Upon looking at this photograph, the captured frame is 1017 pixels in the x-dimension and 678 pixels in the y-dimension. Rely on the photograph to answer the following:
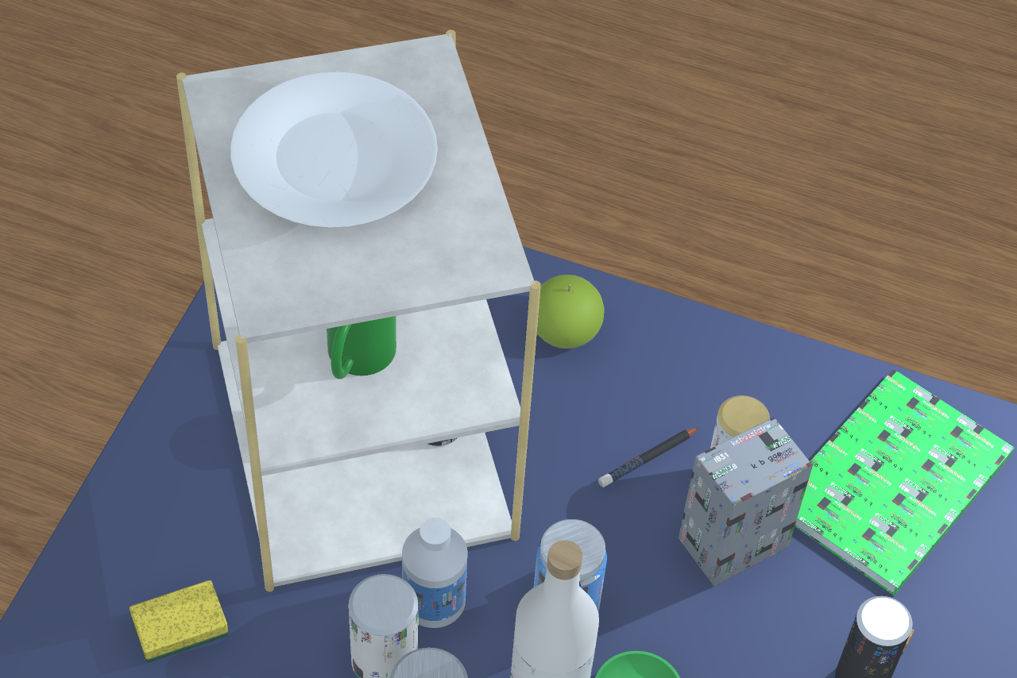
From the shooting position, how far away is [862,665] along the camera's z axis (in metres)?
1.947

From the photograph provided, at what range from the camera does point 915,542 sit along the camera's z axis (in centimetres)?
210.4

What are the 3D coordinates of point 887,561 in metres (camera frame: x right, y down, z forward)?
(0.391, 0.230, 2.089)

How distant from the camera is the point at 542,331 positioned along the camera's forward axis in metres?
2.216

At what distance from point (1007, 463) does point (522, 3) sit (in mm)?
1679

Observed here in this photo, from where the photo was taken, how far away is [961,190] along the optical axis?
11.117 feet

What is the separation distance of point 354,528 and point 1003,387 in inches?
55.57

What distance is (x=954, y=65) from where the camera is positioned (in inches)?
140.13

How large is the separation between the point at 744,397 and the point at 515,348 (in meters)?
0.305

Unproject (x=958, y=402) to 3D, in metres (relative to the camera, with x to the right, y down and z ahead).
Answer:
(0.496, 0.070, 2.232)

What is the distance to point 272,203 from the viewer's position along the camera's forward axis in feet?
5.855

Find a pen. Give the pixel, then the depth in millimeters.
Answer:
(646, 457), 2161 millimeters

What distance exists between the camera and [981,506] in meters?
2.153

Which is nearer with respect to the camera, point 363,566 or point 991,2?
point 363,566

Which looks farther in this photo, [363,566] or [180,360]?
[180,360]

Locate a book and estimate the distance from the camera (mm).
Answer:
(896,480), 2148 mm

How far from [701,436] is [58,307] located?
53.14 inches

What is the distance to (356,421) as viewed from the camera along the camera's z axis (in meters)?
1.923
